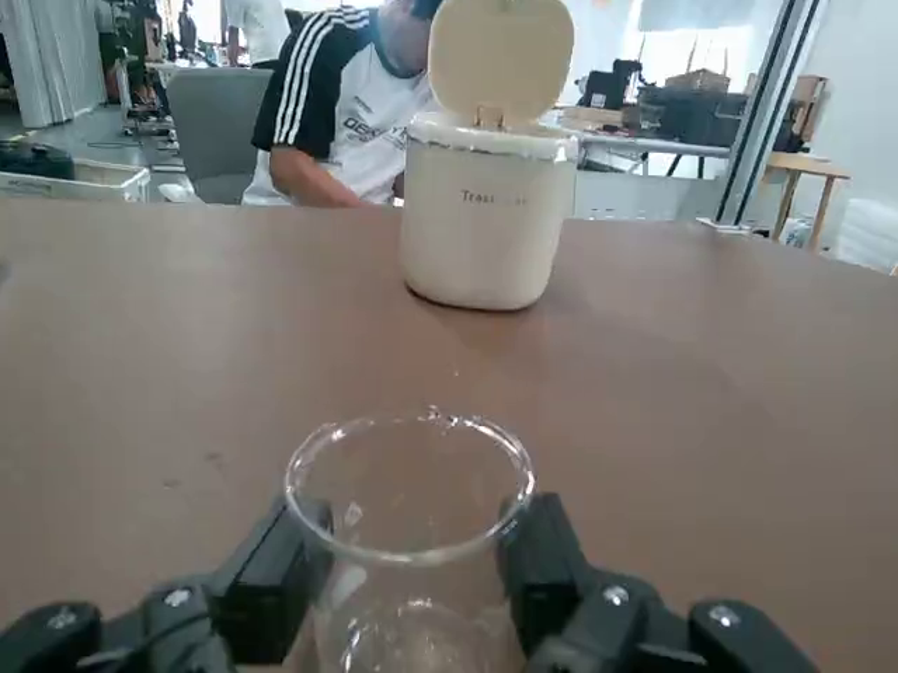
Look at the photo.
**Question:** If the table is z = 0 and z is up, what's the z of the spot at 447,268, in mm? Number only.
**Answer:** 33

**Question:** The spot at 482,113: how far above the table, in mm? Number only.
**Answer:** 139

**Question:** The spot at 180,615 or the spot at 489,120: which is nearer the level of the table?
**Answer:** spot at 180,615

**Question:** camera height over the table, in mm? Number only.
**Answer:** 174

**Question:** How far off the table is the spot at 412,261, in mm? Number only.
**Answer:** 28

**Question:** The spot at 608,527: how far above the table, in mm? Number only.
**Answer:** 0

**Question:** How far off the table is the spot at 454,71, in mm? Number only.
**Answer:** 169

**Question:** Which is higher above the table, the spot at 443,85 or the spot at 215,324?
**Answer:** spot at 443,85

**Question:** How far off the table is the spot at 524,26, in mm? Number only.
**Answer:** 207

